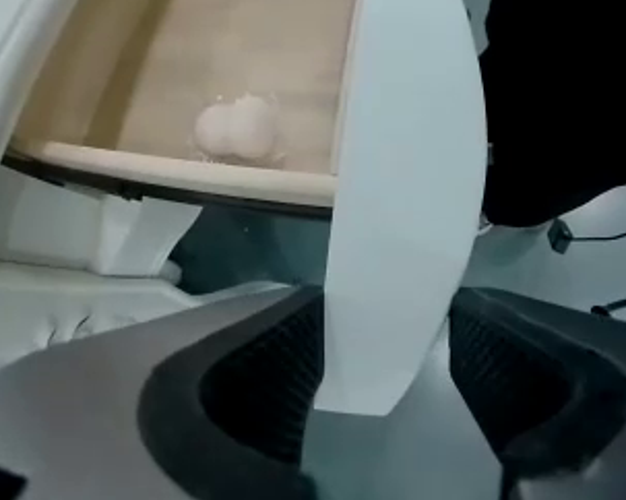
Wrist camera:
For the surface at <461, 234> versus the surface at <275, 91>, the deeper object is the surface at <275, 91>.
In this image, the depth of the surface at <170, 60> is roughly 24 cm.
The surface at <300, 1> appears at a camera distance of 22 cm.
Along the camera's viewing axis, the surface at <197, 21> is 24 cm out.
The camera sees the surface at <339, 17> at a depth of 21 cm.
